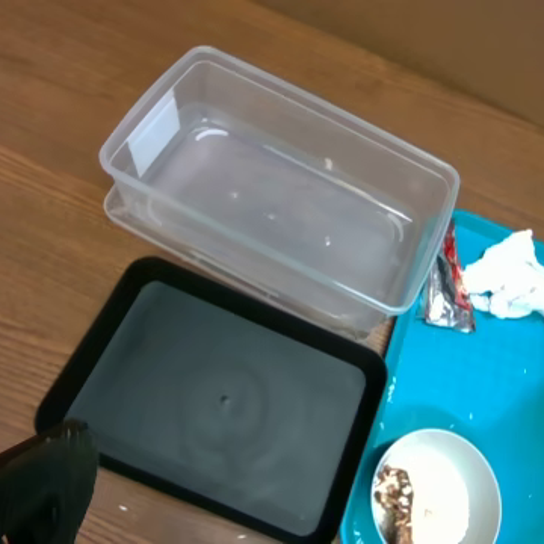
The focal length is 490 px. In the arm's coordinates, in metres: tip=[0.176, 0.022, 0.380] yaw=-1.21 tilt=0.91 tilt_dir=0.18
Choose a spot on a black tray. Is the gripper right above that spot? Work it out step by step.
Black tray: at (212, 399)
Spot straight below the gripper: (230, 486)
Gap right in the picture ≈ -0.024 m
Gap up in the picture ≈ 0.075 m
Picture right, in the arm's axes = (cos(yaw), sin(yaw)) = (cos(-1.21), sin(-1.21)) = (0.353, -0.936)
Picture up, in the arm's axes = (-sin(yaw), cos(yaw)) = (0.936, 0.353)
Move = gap right × picture right + gap up × picture up = -0.024 × (0.353, -0.936) + 0.075 × (0.936, 0.353) = (0.062, 0.049) m
Goal = tip + move = (0.176, 0.022) + (0.062, 0.049) = (0.238, 0.071) m
Length of the move = √(0.062² + 0.049²) = 0.079 m
Lined up (within 0.02 m)? 0.079 ≥ 0.02, so no
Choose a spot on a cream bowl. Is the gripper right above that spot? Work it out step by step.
Cream bowl: at (435, 484)
Spot straight below the gripper: (230, 486)
Gap right in the picture ≈ 0.189 m
Gap up in the picture ≈ 0.003 m
Picture right, in the arm's axes = (cos(yaw), sin(yaw)) = (cos(-1.21), sin(-1.21)) = (0.353, -0.936)
Picture up, in the arm's axes = (-sin(yaw), cos(yaw)) = (0.936, 0.353)
Move = gap right × picture right + gap up × picture up = 0.189 × (0.353, -0.936) + 0.003 × (0.936, 0.353) = (0.070, -0.176) m
Goal = tip + move = (0.176, 0.022) + (0.070, -0.176) = (0.246, -0.154) m
Length of the move = √(0.070² + (-0.176)²) = 0.189 m
Lined up (within 0.02 m)? 0.189 ≥ 0.02, so no
